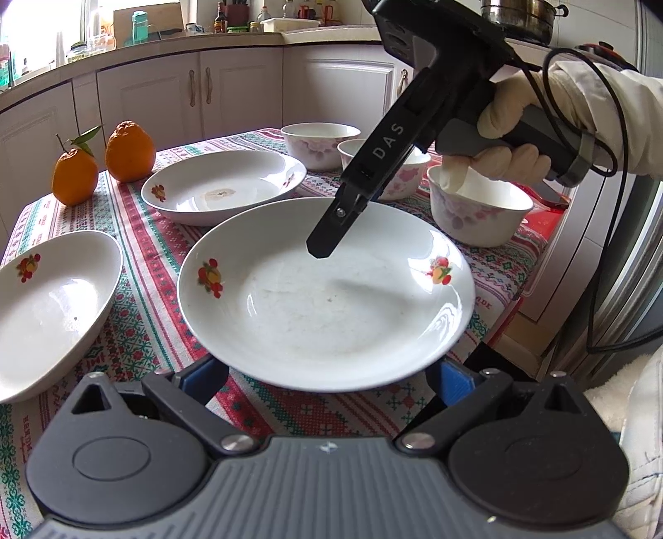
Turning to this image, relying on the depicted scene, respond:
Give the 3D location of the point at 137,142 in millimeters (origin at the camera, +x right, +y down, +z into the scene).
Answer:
(-273, -196, 349)

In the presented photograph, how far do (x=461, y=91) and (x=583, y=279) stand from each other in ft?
2.617

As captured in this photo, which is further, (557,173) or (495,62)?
(557,173)

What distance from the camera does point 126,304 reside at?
0.634ft

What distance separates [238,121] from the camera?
3.585 feet

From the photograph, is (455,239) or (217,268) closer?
(217,268)

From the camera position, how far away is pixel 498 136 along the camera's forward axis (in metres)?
0.159

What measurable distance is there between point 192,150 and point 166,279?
0.385 m

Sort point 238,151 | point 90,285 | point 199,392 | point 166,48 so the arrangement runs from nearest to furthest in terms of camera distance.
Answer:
point 199,392 < point 90,285 < point 238,151 < point 166,48

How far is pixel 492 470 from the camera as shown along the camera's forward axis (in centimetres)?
4.7

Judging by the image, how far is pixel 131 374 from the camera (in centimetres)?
14.9

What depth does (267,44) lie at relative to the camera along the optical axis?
36.60 inches

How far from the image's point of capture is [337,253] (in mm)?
222

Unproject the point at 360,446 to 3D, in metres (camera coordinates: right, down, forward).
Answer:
(0.007, 0.036, 0.060)

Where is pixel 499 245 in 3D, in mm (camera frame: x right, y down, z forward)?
(166, -32, 266)

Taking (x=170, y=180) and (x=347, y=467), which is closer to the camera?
(x=347, y=467)

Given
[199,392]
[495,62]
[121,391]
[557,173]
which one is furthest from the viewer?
[557,173]

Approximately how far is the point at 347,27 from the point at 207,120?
61.2cm

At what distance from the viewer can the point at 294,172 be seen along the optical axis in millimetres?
336

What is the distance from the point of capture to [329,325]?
0.175 metres

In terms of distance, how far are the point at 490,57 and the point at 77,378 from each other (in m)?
0.318

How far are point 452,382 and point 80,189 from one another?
1.559 ft

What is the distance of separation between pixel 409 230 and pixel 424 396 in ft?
0.375
